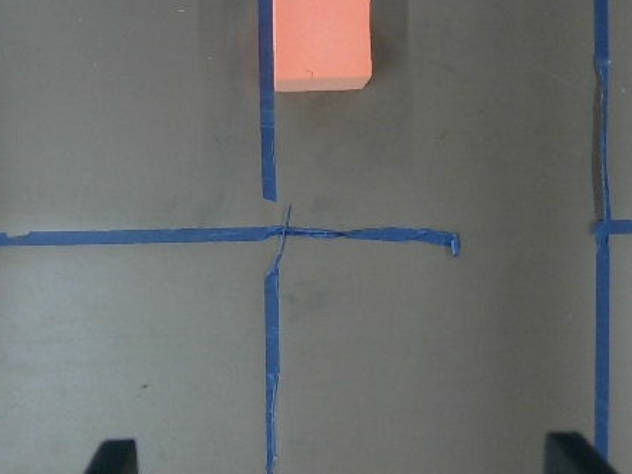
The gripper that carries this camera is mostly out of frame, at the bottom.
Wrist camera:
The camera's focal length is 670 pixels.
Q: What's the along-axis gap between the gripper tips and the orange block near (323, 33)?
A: 27.2 centimeters.
